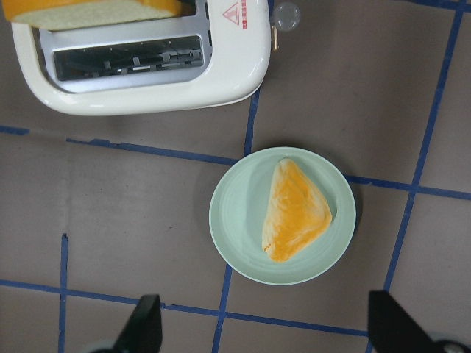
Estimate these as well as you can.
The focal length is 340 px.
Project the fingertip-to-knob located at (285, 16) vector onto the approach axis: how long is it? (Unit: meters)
About 0.157 m, forward only.
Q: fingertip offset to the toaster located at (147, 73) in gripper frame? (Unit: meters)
Should be 0.091 m to the left, 0.135 m up and 0.151 m forward.
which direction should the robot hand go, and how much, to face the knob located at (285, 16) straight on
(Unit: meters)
0.030 m to the right and 0.186 m up.
